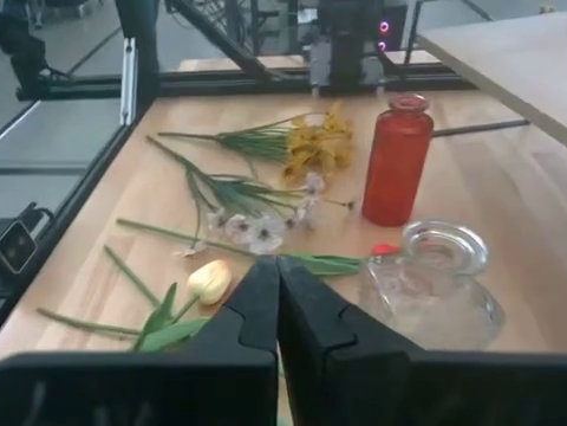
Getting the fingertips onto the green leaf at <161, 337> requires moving 7 centimeters to the left, 15 centimeters down and 16 centimeters forward.
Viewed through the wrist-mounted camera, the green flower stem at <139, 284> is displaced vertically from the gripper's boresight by 15 centimeters down.
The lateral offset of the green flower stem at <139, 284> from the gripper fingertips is 10 centimeters to the left.
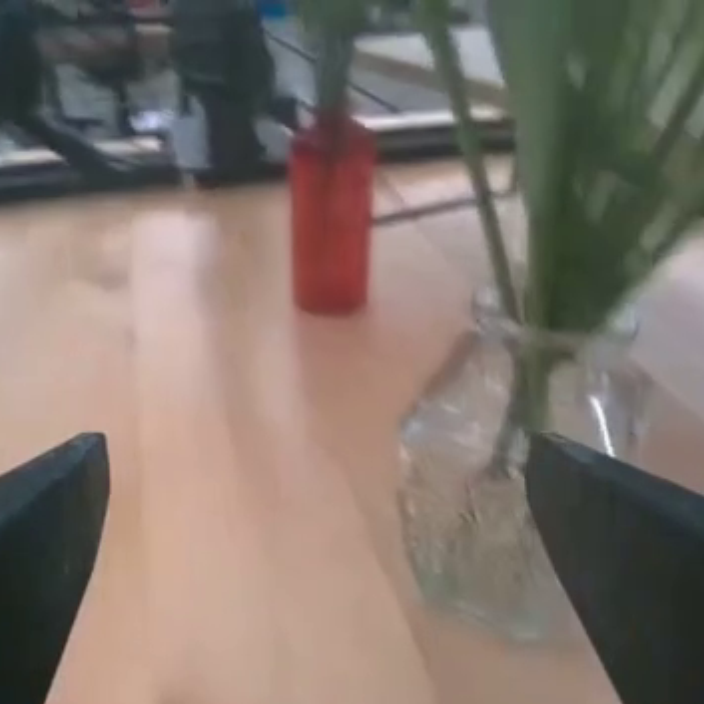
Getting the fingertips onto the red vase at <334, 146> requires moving 3 centimeters to the right, 4 centimeters up and 31 centimeters forward.
